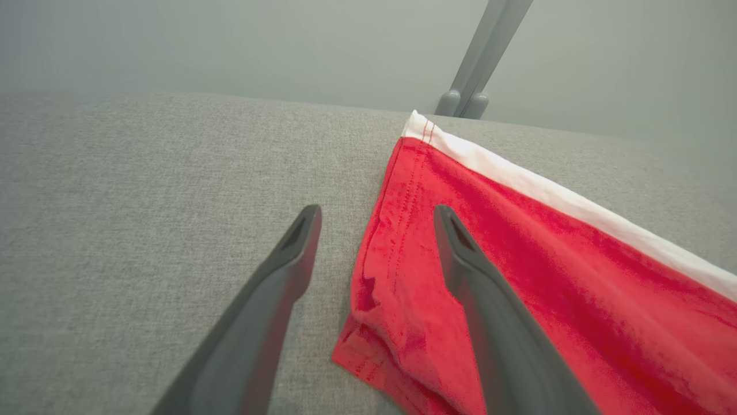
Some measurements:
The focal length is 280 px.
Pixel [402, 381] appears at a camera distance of 118 mm.
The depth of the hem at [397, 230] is 161 mm.
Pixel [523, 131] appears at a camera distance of 300 mm.
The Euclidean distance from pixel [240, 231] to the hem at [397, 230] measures 88 mm.
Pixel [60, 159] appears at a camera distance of 165 mm.
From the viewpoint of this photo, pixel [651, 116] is 671 mm away.
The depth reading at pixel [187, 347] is 117 mm.
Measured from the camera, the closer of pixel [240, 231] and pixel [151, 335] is pixel [151, 335].
